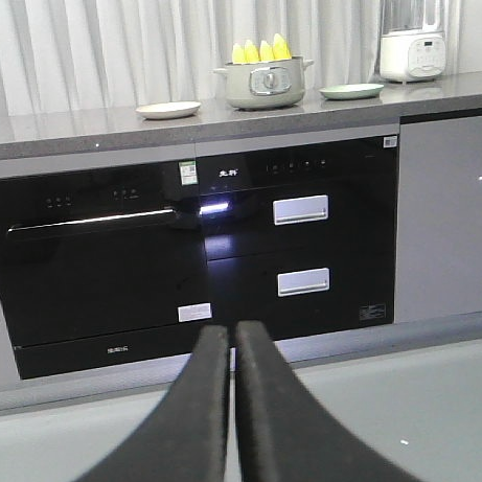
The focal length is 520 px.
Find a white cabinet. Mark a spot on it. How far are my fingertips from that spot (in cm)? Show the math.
Where the fingertips would meet: pixel (231, 359), depth ≈ 12.0 cm
White cabinet: pixel (466, 213), depth ≈ 160.6 cm
Forward = object depth − fingertip depth = 160.6 − 12.0 = 148.6 cm
Right of the fingertips ≈ 72.4 cm
Down from the fingertips ≈ -7.8 cm
Total distance = √(forward² + right² + down²) = √(148.6² + 72.4² + (-7.8)²) = 165.5 cm
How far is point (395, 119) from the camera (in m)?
1.467
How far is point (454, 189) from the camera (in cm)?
157.0
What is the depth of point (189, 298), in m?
1.566
